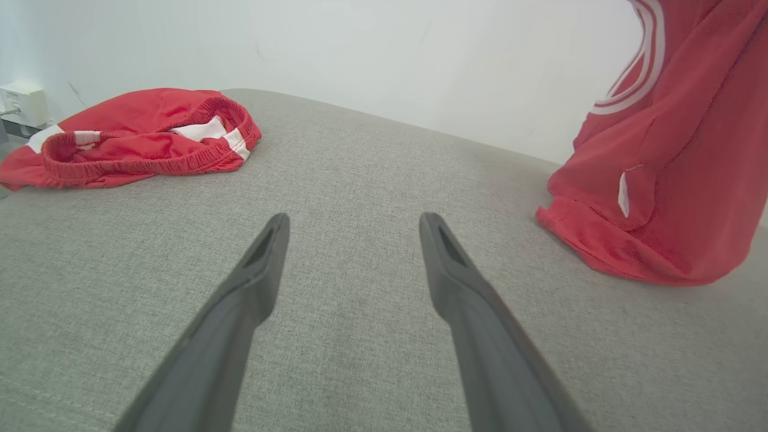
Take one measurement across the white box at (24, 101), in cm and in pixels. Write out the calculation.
Physical size ≈ 10.7 cm
Edge pixels: (23, 82), (26, 124)
Size in pixels = √((26 - 23)² + (124 - 82)²) = 42 px
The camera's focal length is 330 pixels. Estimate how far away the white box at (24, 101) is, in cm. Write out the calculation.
Depth = focal length × physical size / size in pixels = 330 × 10.7 / 42 = 84.1 cm
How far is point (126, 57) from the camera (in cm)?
71.3
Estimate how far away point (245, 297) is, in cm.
7.8
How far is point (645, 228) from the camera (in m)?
0.30
